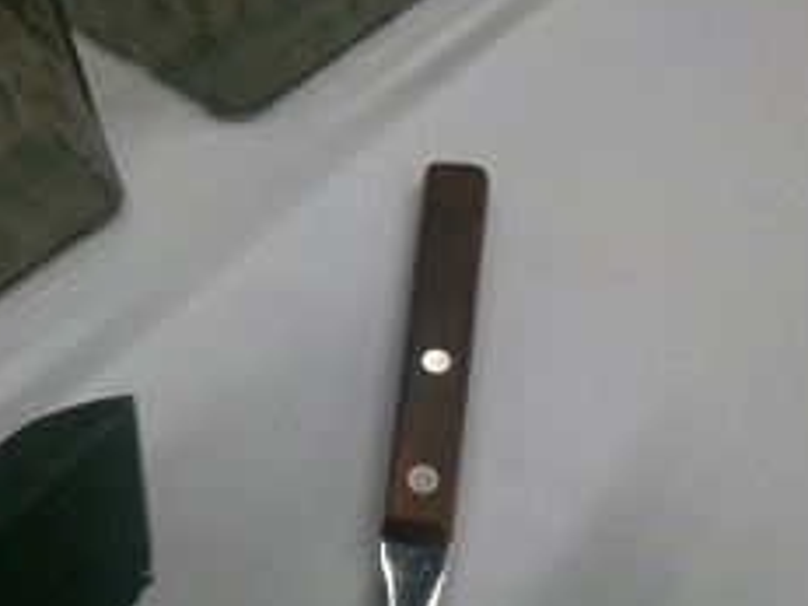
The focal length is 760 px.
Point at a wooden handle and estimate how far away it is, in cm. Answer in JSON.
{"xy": [456, 194], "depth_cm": 18.4}
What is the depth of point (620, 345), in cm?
17.7
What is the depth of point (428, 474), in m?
0.145
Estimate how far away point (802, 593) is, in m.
0.148
